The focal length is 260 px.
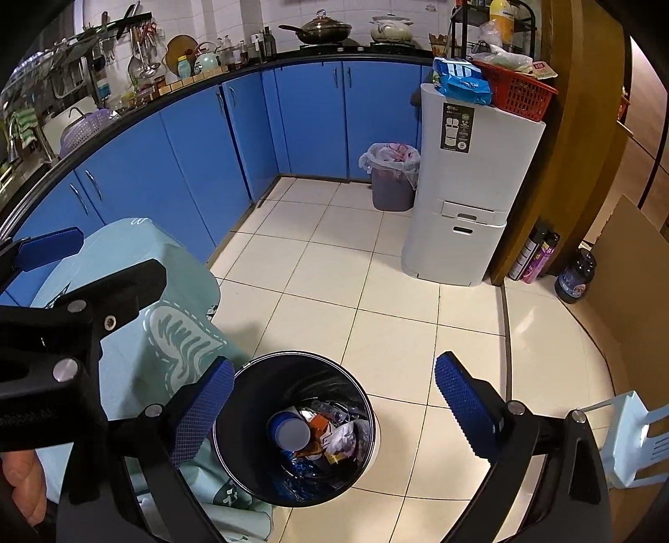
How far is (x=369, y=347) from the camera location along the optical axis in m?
0.83

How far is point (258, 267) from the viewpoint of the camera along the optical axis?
3.565 ft

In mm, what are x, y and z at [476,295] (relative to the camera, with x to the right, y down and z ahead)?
(571, 50, 920)

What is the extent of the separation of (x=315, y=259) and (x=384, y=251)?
0.30 m

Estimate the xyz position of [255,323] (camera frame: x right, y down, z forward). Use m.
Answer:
(-0.292, 0.148, 0.912)

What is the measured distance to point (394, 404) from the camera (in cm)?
70.2

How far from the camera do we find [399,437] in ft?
2.09

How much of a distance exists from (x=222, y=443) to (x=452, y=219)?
2.699ft

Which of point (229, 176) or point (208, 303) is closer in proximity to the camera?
point (208, 303)

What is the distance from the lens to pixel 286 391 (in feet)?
1.50

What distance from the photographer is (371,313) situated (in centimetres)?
90.9

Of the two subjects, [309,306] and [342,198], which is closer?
[309,306]

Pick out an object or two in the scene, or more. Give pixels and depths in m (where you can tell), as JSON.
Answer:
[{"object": "pale tiled floor", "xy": [389, 333], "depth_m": 0.855}, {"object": "black bin", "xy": [292, 430], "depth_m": 0.426}, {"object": "pale plastic chair", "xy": [634, 439]}, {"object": "white cabinet", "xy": [468, 189], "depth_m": 0.640}, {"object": "crumpled white tissue", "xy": [341, 439], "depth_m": 0.423}]

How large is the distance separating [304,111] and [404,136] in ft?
1.80

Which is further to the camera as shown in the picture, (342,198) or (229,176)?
(342,198)

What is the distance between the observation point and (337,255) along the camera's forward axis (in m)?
1.10

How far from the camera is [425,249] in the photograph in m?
0.88

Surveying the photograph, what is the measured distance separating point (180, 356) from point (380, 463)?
620 millimetres
